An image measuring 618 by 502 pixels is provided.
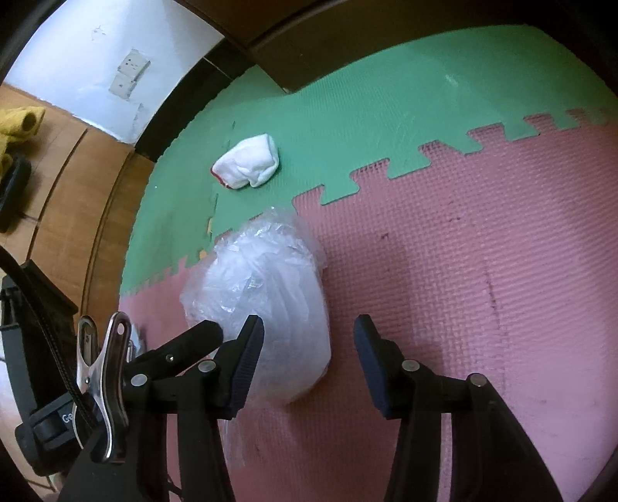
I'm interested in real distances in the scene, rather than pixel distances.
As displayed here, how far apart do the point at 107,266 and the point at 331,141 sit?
2.405ft

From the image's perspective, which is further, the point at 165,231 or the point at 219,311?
the point at 165,231

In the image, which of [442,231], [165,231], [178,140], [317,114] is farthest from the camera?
[178,140]

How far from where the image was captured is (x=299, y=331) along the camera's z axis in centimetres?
12.9

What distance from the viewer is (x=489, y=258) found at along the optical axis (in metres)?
0.106

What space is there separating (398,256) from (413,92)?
158mm

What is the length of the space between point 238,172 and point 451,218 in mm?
195

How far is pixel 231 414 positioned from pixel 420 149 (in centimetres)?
19.0

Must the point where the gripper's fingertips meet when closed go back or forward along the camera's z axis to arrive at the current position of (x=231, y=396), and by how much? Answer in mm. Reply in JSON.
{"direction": "back", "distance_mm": 65}

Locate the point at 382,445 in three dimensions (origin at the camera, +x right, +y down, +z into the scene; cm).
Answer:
(4.5, 11.5, 10.7)

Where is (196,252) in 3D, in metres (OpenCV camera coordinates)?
(-0.148, -0.008, 0.287)

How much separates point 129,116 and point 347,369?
3.052 feet

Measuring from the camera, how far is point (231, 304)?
13.4 cm

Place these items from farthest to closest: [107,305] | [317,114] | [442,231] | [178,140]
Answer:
[178,140] > [107,305] > [317,114] > [442,231]

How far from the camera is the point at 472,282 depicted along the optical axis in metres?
0.109

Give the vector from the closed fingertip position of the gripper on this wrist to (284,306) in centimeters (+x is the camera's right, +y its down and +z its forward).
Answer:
(-1.5, -1.0, 0.0)

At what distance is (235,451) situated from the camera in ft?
0.536

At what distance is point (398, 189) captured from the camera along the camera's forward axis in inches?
5.96

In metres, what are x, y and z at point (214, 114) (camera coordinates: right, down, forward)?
(-0.226, -0.347, 0.463)

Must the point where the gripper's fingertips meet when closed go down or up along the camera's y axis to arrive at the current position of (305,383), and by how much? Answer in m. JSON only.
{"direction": "down", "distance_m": 0.039}

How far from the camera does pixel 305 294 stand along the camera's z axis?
132 mm

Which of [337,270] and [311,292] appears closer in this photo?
[311,292]

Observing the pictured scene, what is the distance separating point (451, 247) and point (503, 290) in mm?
41

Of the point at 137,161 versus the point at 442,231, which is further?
the point at 137,161

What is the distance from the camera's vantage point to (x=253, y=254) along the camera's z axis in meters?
0.139

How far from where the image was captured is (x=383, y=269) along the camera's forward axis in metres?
0.143

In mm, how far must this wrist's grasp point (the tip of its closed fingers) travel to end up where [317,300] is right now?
14
